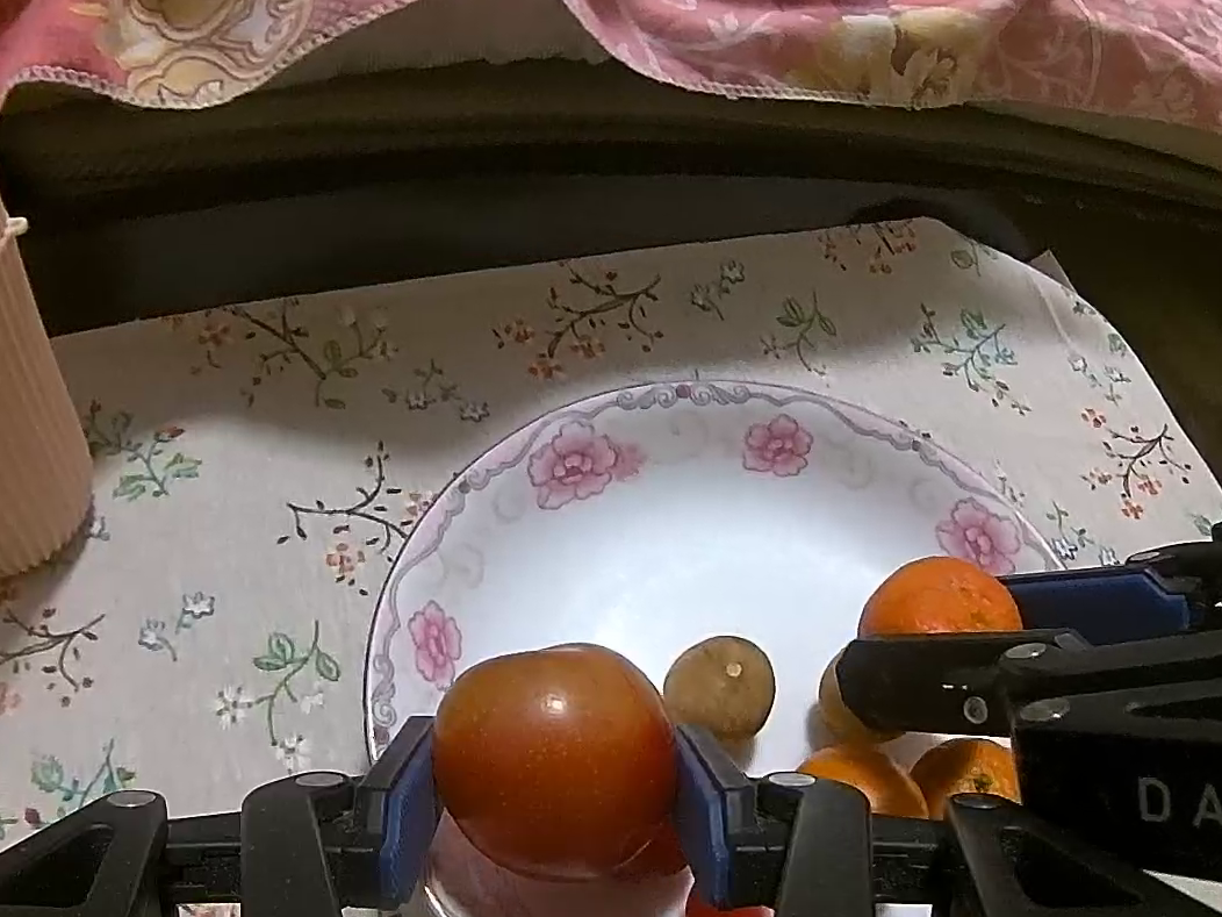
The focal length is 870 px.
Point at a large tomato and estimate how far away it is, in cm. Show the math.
Location: (556, 744)
Opposite edges: (433, 762), (674, 762)
Size in the image = 674 − 433 = 241 px
Physical size ≈ 3.7 cm
Depth = focal length × physical size ÷ size in the image = 870 × 3.7 ÷ 241 = 13.4 cm
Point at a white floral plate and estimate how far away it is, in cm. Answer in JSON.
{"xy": [647, 518], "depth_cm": 22.8}
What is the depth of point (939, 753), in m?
0.175
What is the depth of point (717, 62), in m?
0.228
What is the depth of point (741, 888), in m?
0.099
